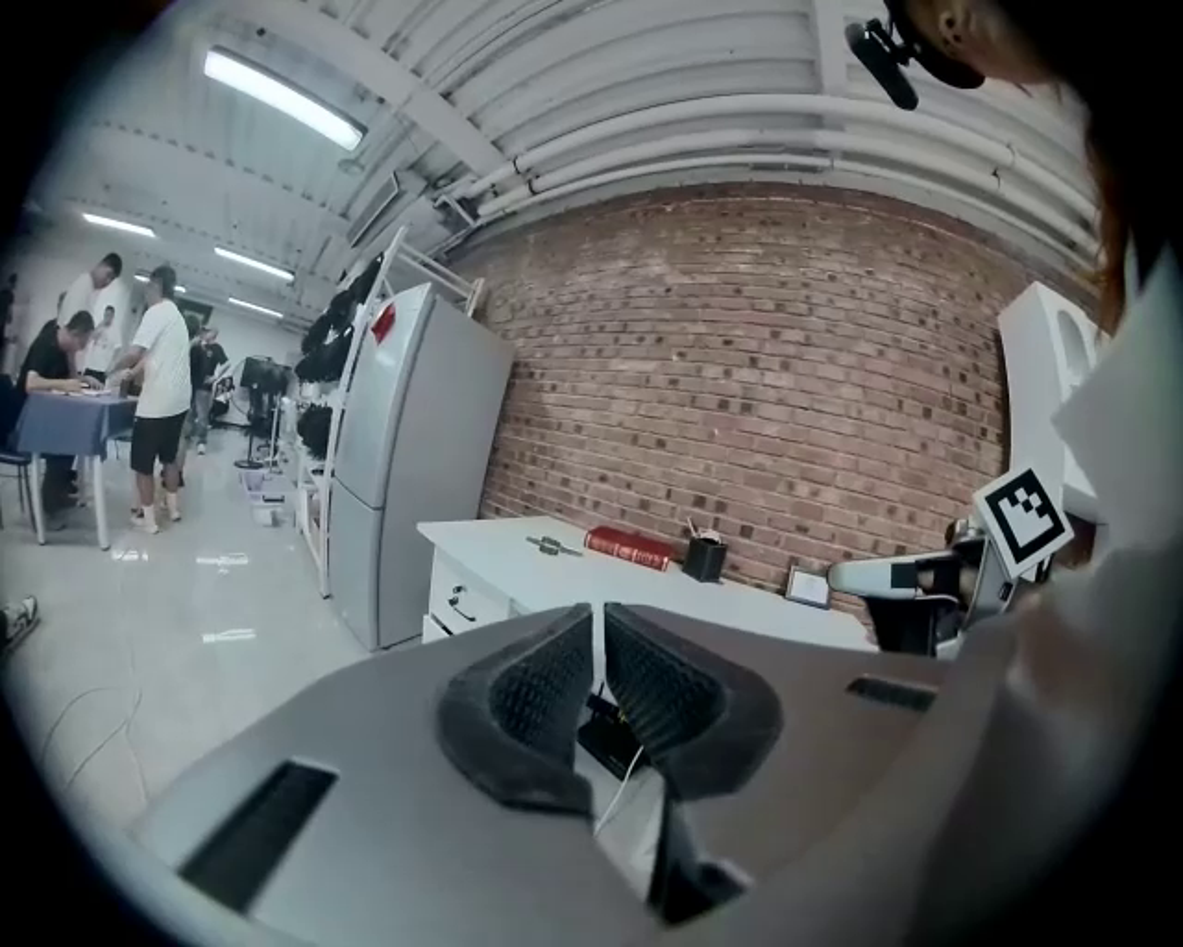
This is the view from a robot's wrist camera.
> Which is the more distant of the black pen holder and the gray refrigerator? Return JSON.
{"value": "gray refrigerator"}
